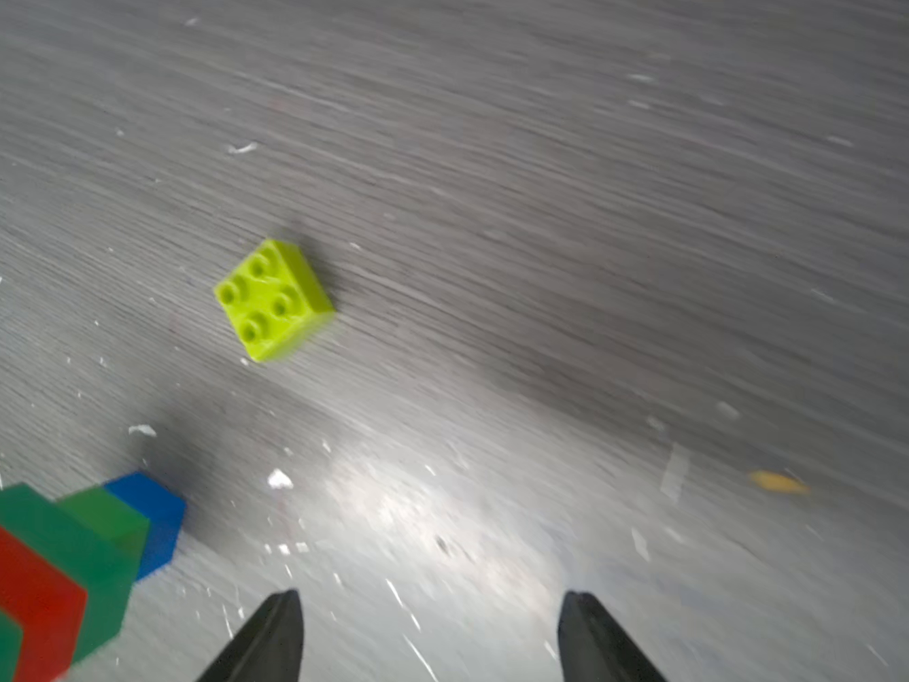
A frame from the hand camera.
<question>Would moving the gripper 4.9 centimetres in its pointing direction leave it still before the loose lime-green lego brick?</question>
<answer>yes</answer>
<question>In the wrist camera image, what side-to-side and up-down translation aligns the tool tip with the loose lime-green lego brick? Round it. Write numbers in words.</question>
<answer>left six centimetres, up three centimetres</answer>
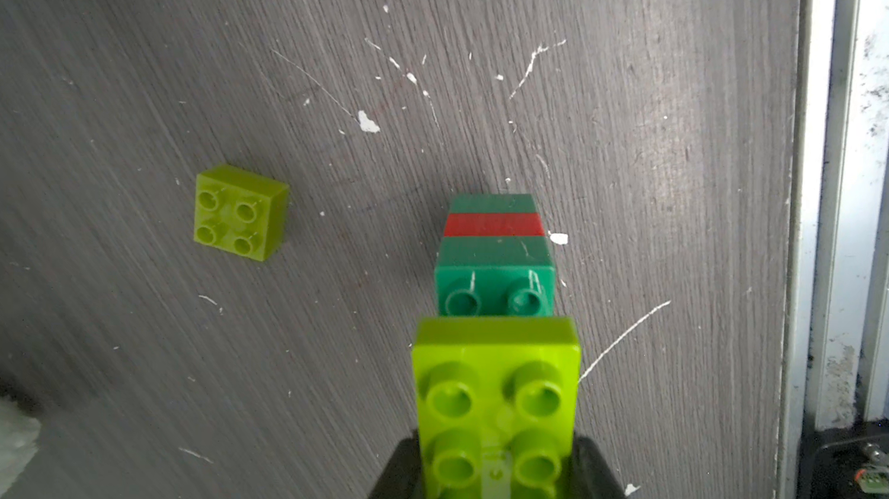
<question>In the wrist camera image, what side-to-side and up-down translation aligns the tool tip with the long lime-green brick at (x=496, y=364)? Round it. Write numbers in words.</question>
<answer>right zero centimetres, up four centimetres</answer>
